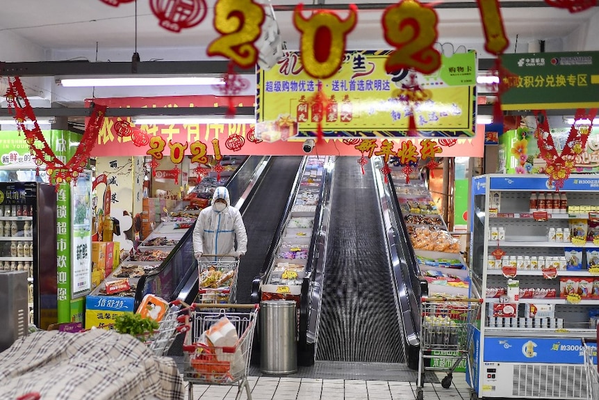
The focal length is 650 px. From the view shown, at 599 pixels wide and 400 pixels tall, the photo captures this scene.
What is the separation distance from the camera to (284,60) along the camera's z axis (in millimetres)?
6418

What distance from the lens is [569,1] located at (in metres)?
2.96

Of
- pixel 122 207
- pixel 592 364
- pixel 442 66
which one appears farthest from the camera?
pixel 122 207

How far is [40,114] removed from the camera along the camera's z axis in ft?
35.6

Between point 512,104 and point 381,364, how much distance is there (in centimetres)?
413

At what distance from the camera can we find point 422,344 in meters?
7.44

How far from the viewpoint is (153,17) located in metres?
8.83

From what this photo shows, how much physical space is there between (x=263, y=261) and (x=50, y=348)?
9172mm

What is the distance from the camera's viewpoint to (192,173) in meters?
23.0

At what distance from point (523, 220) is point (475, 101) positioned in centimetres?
214

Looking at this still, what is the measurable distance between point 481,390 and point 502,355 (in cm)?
45

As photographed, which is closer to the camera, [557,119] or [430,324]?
[430,324]

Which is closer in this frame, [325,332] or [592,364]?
[592,364]

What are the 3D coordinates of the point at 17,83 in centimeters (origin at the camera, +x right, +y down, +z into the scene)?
(-370, -153, 855)

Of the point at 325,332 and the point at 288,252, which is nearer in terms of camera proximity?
the point at 325,332

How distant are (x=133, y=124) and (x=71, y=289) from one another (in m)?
3.46

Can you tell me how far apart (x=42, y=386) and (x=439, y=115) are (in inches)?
177

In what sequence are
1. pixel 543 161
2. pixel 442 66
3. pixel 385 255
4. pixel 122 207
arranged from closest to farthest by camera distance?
pixel 442 66 → pixel 543 161 → pixel 385 255 → pixel 122 207

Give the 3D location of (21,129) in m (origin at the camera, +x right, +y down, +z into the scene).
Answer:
(-4.43, -1.12, 10.37)

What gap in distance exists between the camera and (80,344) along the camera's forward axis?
3.81 meters

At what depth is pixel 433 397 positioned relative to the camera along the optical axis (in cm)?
748

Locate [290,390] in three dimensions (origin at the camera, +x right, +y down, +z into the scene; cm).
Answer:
(-11, 222, 759)

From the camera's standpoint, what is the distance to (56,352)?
12.6ft
